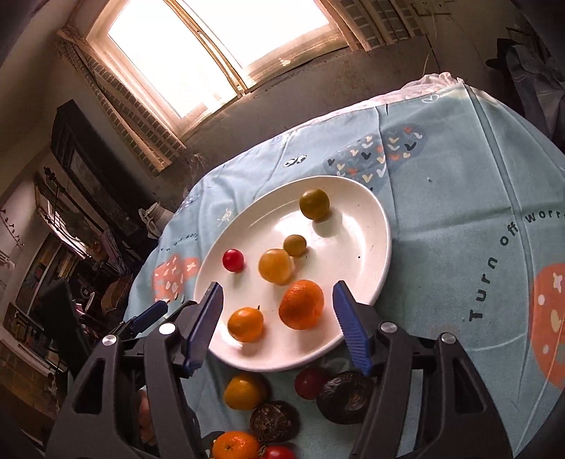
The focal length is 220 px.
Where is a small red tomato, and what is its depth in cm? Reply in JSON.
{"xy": [232, 260], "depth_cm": 28.6}
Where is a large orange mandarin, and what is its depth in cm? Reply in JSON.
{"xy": [301, 308], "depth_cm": 16.8}
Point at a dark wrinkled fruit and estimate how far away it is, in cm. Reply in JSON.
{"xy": [344, 399], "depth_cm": 11.1}
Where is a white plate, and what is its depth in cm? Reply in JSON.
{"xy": [348, 246], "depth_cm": 22.4}
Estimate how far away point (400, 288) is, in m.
0.163
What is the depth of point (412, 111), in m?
0.292
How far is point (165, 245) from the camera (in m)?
0.499
